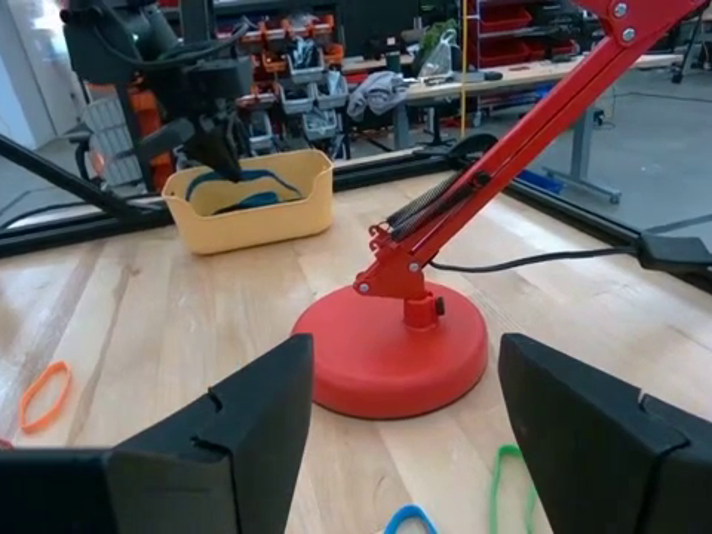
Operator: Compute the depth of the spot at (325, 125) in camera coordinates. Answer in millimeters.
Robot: Roughly 2182 millimeters.
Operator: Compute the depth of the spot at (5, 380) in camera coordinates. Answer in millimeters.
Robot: Roughly 394 millimeters.
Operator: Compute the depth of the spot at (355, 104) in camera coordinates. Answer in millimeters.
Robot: Roughly 2198 millimeters.
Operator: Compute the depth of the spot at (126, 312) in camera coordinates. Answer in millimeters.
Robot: Roughly 476 millimeters.
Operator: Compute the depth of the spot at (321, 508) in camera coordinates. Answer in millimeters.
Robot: Roughly 254 millimeters.
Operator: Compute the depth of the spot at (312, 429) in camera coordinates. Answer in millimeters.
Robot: Roughly 306 millimeters.
